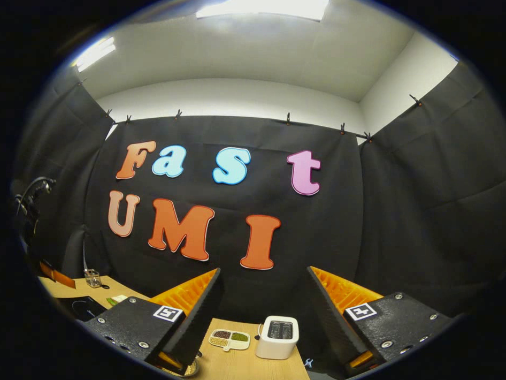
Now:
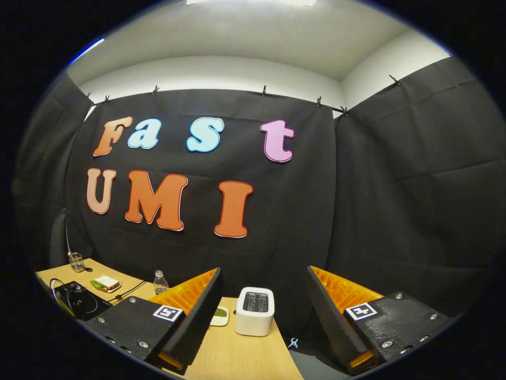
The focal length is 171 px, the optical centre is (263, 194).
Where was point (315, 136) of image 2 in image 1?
[341, 165]
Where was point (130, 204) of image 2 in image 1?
[154, 231]
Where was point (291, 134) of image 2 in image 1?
[318, 165]
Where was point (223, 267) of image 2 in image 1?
[247, 297]
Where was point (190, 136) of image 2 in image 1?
[216, 166]
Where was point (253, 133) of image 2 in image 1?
[280, 164]
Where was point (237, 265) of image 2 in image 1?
[263, 295]
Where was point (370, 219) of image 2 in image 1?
[396, 250]
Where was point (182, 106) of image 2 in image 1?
[207, 134]
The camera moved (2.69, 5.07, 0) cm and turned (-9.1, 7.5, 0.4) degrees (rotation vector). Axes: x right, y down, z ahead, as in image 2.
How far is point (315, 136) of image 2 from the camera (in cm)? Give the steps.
Same point in image 1: (341, 165)
Lens distortion: too large to triangulate
Depth by eye ≈ 94.3 cm
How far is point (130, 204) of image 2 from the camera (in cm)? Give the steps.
Same point in image 1: (154, 231)
Lens distortion: too large to triangulate
Depth by eye ≈ 69.7 cm
